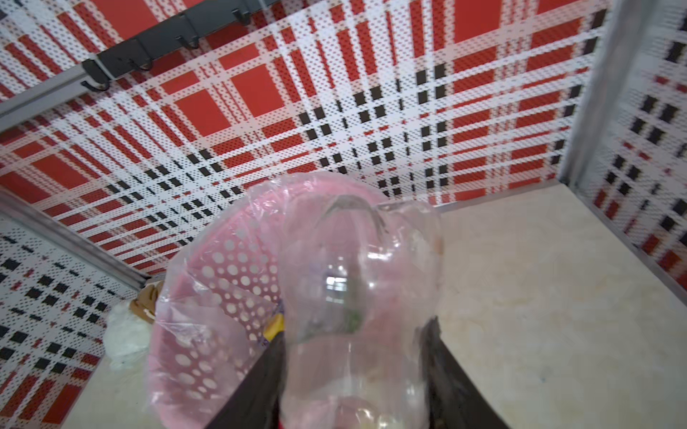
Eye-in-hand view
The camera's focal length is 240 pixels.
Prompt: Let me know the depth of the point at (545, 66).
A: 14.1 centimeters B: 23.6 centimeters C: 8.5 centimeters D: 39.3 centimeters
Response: D

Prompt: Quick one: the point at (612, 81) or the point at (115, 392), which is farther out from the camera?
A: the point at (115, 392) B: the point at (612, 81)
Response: A

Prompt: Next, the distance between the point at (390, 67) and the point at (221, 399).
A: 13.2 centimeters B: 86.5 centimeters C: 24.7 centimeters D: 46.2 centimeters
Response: D

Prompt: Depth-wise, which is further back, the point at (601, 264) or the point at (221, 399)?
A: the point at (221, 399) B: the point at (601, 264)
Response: B

